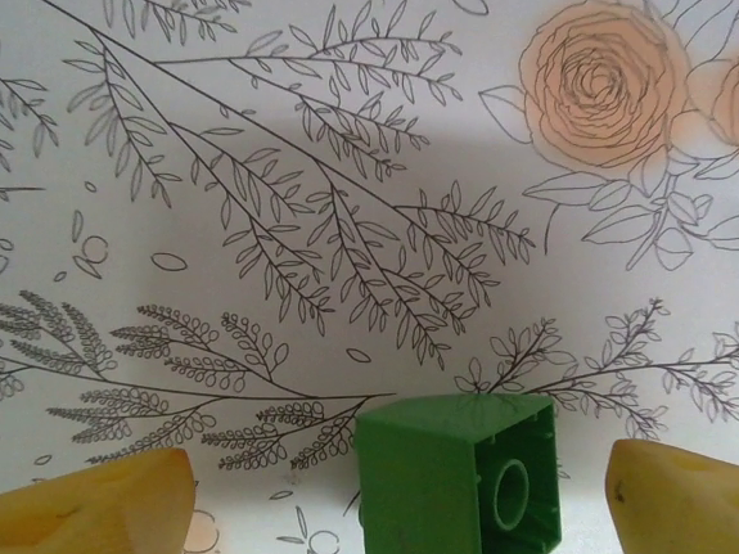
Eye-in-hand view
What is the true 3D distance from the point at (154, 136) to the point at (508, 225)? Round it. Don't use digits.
three inches
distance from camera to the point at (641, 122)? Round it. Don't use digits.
five inches
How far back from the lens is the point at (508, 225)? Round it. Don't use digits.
five inches
